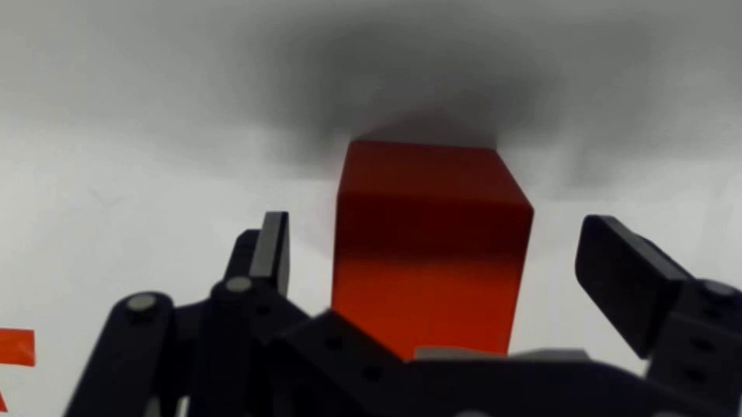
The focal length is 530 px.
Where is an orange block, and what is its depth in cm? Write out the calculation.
Location: (431, 252)
Edges: (334, 245), (525, 259)
Size in the image = √((525 − 334)² + (259 − 245)²) = 192 px
Real size ≈ 4.9 cm
Distance = focal length × real size ÷ size in the image = 530 × 4.9 ÷ 192 = 13.5 cm
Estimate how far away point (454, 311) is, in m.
0.143
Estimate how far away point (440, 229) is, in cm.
13.6
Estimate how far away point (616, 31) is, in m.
0.164
